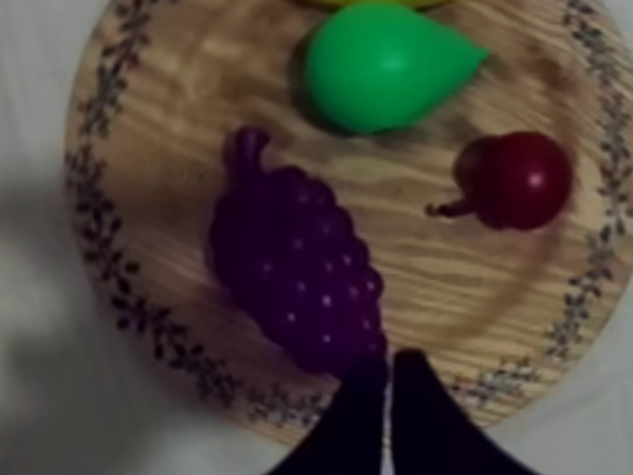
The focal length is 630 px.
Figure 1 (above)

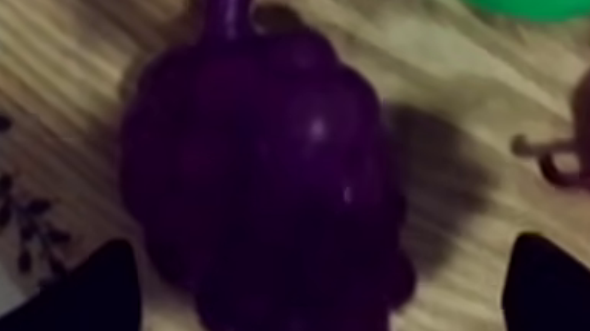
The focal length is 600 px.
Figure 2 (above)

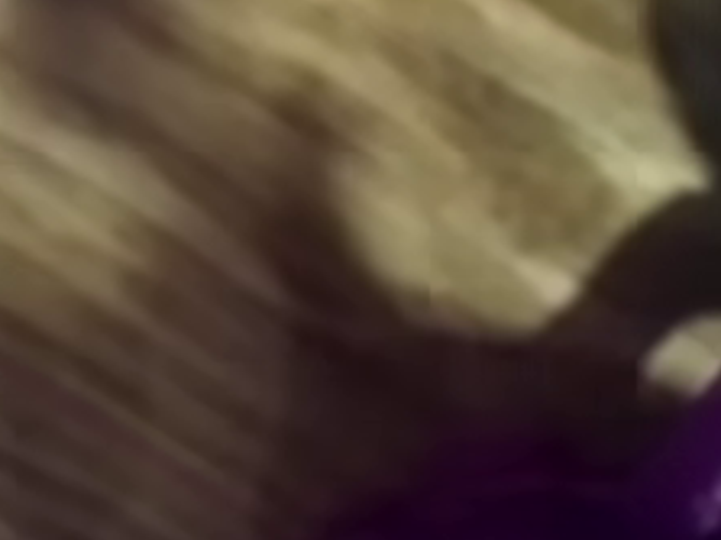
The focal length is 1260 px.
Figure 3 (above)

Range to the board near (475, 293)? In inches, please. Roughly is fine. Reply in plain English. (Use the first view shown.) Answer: It's roughly 13 inches from the lens.
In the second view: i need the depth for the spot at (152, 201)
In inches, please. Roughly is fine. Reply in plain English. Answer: Somewhere near 6 inches.
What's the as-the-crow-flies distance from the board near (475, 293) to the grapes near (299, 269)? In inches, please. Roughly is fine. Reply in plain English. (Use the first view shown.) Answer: Roughly 4 inches.
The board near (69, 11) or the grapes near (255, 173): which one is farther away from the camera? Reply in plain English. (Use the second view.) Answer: The board is more distant.
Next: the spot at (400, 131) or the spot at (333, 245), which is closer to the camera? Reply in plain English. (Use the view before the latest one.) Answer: The spot at (333, 245) is the nearer one.
